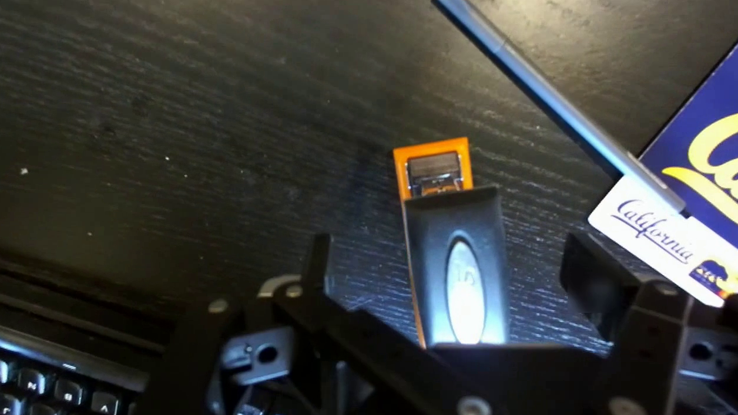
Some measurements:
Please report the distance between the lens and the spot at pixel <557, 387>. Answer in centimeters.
8.5
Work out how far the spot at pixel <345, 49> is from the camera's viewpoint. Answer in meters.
0.200
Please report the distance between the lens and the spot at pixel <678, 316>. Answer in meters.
0.105
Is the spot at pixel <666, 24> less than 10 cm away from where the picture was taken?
no
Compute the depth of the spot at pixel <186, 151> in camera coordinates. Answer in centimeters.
21.7
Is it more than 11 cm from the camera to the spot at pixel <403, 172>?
yes
